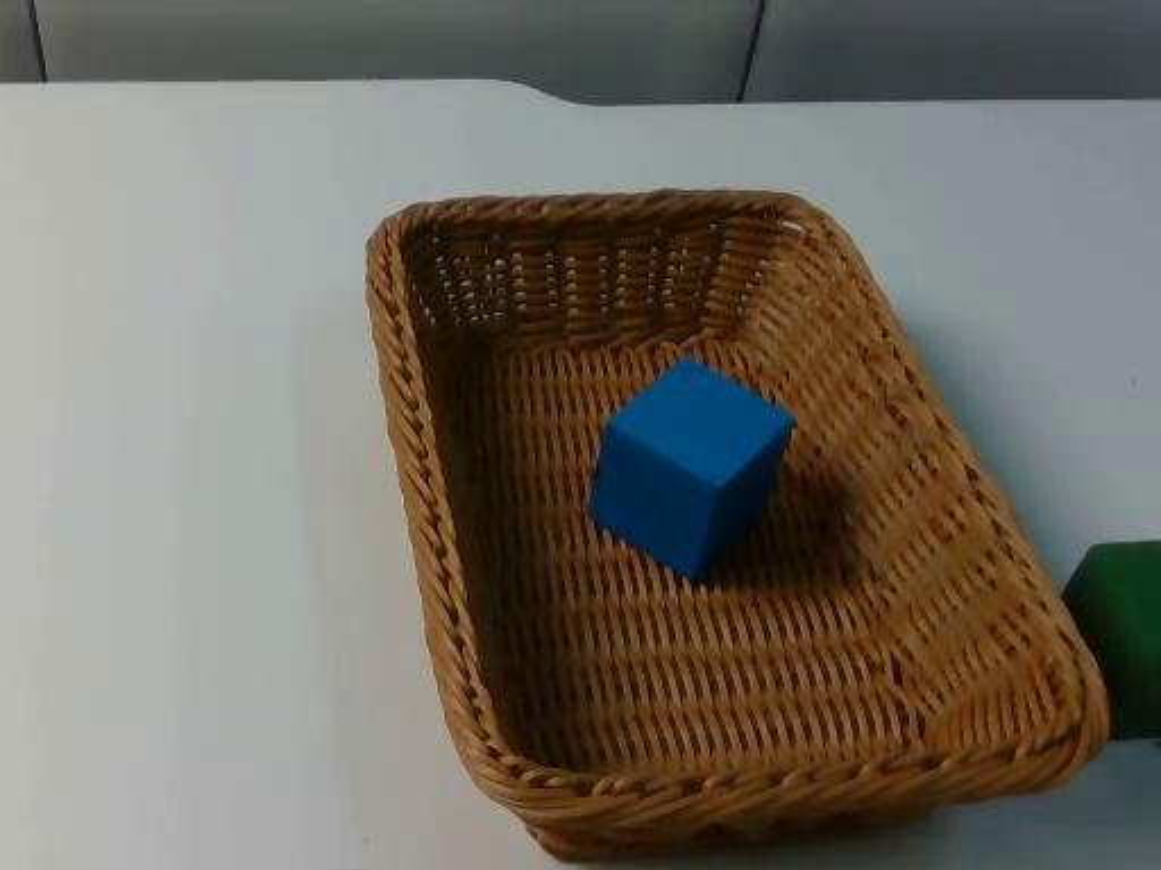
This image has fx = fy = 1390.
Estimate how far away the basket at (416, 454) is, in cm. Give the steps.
Actual size ≈ 19.7 cm
Opposite edges: (415, 557), (970, 453)
Size in pixels = √((970 − 415)² + (557 − 453)²) = 565 px
Distance = focal length × actual size ÷ size in pixels = 1390 × 19.7 ÷ 565 = 48.5 cm
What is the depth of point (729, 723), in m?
0.473
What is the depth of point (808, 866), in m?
0.451
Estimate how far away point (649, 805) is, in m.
0.384
